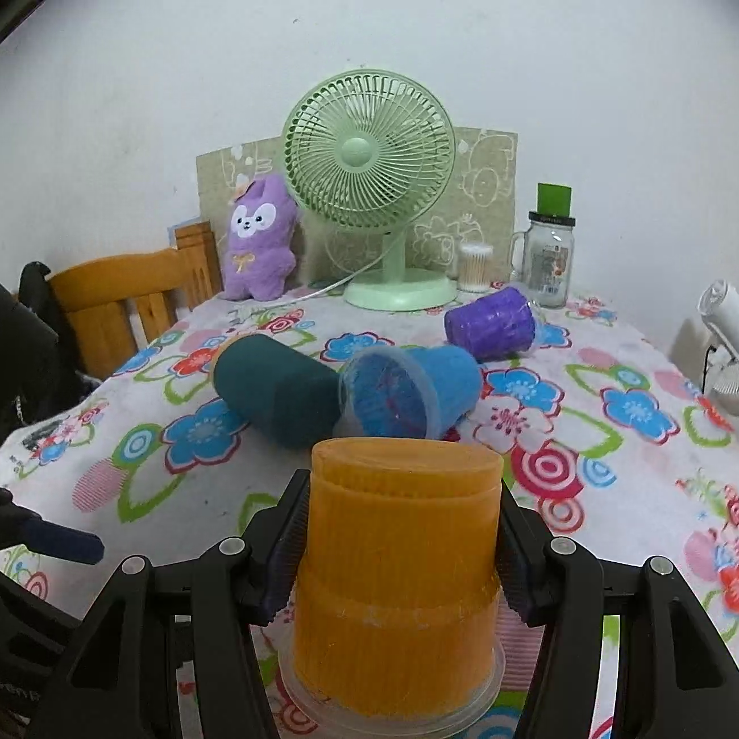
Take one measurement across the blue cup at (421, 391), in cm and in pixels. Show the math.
Physical size ≈ 9.6 cm
Edge pixels: (343, 393), (480, 391)
Apparent size = √((480 − 343)² + (393 − 391)²) = 137 px
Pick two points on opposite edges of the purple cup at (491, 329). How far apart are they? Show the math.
Physical size ≈ 6.3 cm
Edge pixels: (479, 298), (503, 358)
Apparent size = √((503 − 479)² + (358 − 298)²) = 65 px
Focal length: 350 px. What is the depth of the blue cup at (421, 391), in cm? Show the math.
Depth = focal length × physical size / apparent size = 350 × 9.6 / 137 = 24.5 cm
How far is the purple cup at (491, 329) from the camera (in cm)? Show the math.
Depth = focal length × physical size / apparent size = 350 × 6.3 / 65 = 33.9 cm
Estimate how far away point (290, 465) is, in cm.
22.5
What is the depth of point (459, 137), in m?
0.480
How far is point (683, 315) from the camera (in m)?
0.601
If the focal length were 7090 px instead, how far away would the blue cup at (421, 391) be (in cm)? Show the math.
Depth = focal length × physical size / apparent size = 7090 × 9.6 / 137 = 496.8 cm
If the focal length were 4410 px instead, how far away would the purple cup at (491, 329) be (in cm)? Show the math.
Depth = focal length × physical size / apparent size = 4410 × 6.3 / 65 = 427.4 cm
